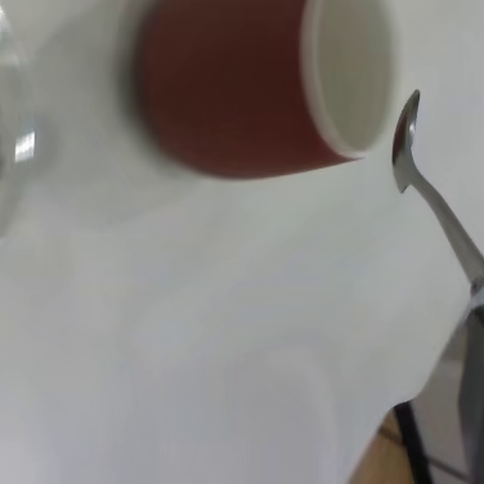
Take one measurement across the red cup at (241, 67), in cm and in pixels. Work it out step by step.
Real span ≈ 10.8 cm
Edge pixels: (139, 75), (391, 57)
Span in the image = √((391 - 139)² + (75 - 57)²) = 253 px
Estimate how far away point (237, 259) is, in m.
0.399
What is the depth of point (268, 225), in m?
0.421
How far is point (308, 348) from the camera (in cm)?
45.2
